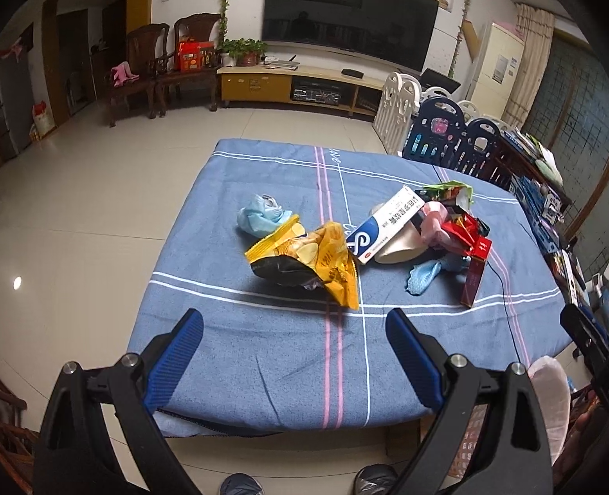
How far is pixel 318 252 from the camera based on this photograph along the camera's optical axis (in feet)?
0.853

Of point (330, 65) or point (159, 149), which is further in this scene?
point (330, 65)

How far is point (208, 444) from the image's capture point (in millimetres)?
449

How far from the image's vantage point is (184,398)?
184 millimetres

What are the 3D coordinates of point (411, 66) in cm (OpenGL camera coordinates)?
(114.9, 188.1, -180.4)

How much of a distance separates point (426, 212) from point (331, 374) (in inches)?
9.00

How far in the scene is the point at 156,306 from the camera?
0.241 meters

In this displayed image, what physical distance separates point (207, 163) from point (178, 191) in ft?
2.596

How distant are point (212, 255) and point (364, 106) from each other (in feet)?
7.229

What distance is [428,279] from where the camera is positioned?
30.9 cm

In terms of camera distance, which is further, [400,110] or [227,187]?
[400,110]

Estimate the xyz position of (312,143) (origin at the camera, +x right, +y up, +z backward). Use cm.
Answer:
(6.0, 71.6, -155.7)

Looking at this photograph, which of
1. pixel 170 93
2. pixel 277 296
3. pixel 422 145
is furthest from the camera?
pixel 170 93

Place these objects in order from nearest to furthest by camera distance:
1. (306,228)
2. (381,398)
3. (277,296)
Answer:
(381,398) < (277,296) < (306,228)

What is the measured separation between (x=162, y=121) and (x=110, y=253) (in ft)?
4.782

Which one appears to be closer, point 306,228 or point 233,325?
point 233,325

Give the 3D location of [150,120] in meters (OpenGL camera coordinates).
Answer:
(-1.403, 1.177, -1.660)

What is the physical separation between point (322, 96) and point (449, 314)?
211.7 centimetres

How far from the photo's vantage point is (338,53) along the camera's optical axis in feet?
5.861

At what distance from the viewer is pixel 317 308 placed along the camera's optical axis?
275 mm

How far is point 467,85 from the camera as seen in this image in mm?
1788

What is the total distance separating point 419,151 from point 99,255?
187.9 centimetres

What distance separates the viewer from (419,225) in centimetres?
32.1
